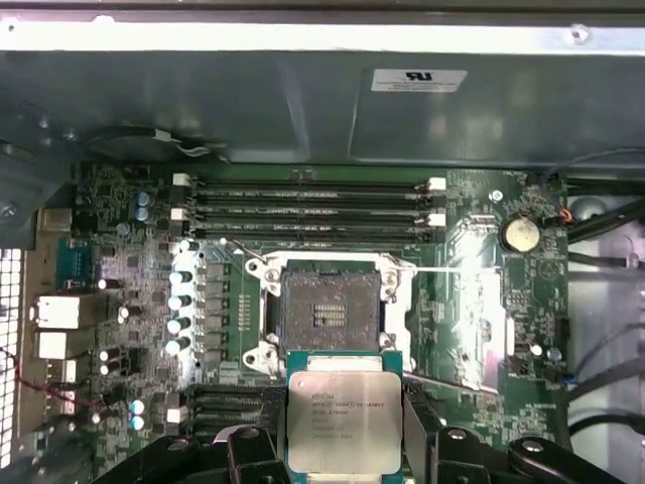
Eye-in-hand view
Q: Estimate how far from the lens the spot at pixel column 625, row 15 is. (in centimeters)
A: 9.4 centimeters
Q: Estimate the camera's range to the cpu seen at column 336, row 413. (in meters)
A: 0.151 meters
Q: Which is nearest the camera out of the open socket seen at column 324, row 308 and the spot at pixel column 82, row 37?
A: The spot at pixel column 82, row 37
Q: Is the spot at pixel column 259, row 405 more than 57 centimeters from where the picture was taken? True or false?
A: False
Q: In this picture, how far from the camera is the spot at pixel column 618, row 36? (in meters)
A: 0.094 meters
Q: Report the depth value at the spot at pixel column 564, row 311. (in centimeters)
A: 23.9 centimeters
